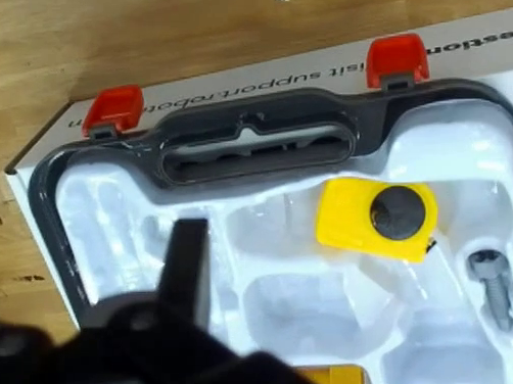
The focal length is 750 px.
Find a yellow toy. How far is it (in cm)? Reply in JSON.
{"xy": [374, 214], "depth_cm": 40.8}
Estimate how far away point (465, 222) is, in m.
0.414
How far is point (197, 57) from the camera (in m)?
0.548
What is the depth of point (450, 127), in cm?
37.1
